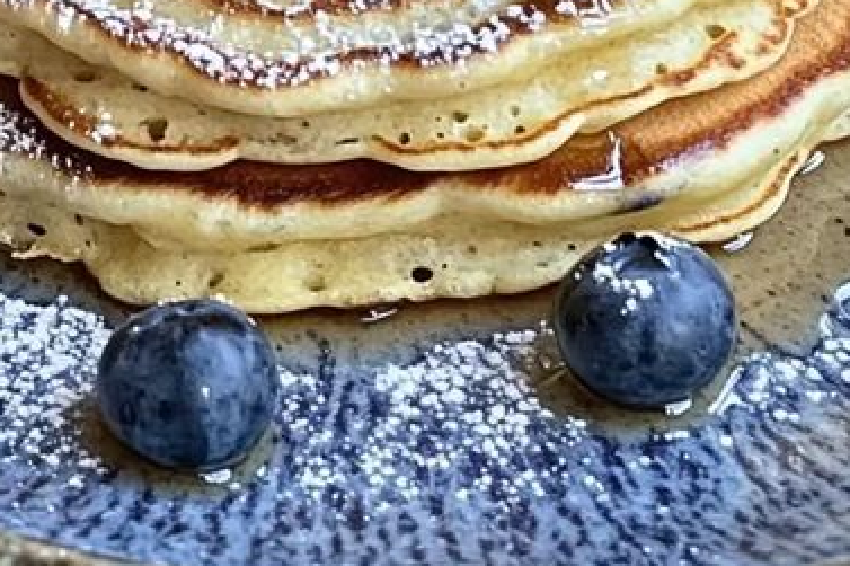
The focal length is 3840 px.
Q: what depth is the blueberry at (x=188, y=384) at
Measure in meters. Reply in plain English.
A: The blueberry at (x=188, y=384) has a depth from the camera of 0.322 meters.
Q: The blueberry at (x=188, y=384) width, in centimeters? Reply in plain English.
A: The blueberry at (x=188, y=384) is approximately 1.5 centimeters in width.
